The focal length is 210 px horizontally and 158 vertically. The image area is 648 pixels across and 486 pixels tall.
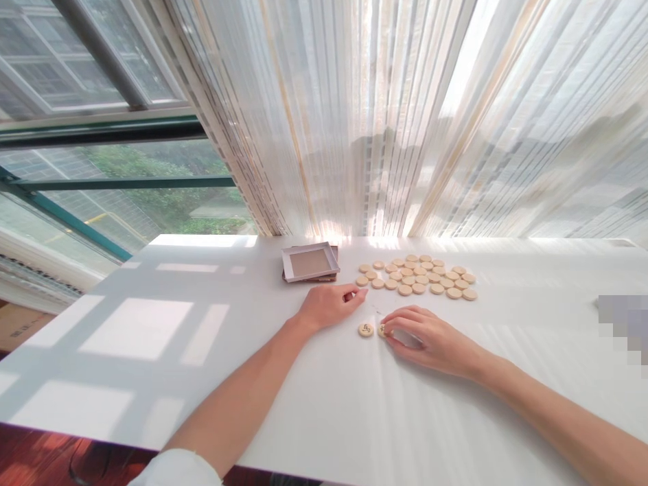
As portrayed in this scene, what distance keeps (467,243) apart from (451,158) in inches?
11.42

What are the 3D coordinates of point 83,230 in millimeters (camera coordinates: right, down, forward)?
(-1010, -72, 927)

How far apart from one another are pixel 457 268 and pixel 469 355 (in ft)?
0.769

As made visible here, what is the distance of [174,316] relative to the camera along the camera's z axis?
0.442 meters

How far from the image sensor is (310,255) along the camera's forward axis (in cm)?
51.0

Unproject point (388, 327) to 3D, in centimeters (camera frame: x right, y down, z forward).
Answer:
(10.4, 17.9, 34.2)

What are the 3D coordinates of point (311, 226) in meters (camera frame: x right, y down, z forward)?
(-0.031, -0.059, 0.568)

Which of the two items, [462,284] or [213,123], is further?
[462,284]

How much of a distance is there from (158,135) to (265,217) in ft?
1.098

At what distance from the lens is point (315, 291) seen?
38.3 centimetres

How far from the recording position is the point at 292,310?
41.4cm

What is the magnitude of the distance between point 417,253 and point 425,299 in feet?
0.492

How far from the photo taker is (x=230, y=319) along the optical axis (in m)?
0.416

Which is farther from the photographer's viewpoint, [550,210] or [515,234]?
[515,234]

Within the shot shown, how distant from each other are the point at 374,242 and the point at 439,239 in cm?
16.6

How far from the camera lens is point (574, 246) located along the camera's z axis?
1.608 ft

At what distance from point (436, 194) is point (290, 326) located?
0.424 m

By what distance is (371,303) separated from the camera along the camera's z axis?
409 millimetres

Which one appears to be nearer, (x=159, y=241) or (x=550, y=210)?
(x=550, y=210)

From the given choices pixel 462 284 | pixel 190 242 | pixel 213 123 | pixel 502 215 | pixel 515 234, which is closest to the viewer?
pixel 213 123

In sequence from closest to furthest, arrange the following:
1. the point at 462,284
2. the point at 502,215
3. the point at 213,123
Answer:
the point at 213,123
the point at 462,284
the point at 502,215

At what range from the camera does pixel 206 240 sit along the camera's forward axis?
0.655 m

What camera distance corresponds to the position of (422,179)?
0.439m
